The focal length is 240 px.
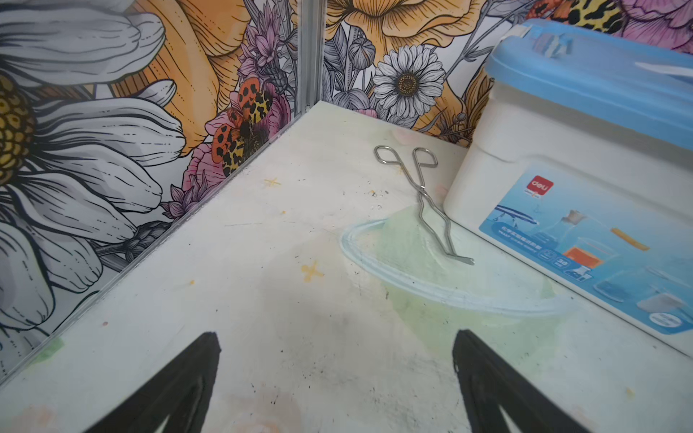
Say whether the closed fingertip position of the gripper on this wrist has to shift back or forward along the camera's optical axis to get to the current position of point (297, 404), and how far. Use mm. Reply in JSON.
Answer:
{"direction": "forward", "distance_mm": 83}

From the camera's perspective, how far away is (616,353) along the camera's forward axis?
0.23 meters

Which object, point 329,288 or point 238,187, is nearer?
point 329,288

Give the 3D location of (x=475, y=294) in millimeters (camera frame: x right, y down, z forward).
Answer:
(142, 83, 252)

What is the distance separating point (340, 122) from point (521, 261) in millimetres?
333

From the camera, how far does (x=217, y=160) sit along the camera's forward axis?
0.33 meters

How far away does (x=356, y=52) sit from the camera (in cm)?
45.0

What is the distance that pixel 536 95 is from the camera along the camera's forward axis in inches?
6.99

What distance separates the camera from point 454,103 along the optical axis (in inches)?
17.23

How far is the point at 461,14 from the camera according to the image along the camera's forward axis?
14.30 inches

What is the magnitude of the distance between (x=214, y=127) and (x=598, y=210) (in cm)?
40.5

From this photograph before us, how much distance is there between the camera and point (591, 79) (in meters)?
0.17

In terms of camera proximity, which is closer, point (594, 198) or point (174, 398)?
point (174, 398)

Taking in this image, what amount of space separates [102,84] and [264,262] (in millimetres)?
187

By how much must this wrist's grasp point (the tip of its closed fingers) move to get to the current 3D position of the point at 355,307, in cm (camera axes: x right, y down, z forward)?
(1.5, 3.6, 13.4)

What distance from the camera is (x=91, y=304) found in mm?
212

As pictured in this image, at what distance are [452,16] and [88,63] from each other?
439 millimetres

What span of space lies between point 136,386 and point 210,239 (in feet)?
0.41

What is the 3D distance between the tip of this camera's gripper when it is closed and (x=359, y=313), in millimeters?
138

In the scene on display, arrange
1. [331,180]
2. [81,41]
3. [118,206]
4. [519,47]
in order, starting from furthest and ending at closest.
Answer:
[331,180], [118,206], [519,47], [81,41]

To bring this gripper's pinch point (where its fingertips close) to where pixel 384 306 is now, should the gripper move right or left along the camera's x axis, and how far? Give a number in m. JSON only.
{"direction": "right", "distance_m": 0.044}

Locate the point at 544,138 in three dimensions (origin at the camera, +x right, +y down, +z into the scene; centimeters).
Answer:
(16.8, -5.4, 19.8)

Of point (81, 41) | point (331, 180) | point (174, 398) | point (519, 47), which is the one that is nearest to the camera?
point (174, 398)

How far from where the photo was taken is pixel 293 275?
9.58 inches

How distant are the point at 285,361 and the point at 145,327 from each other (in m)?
0.12

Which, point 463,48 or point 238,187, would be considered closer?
point 238,187

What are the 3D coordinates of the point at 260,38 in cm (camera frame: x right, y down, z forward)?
(-11.2, -22.7, 34.4)
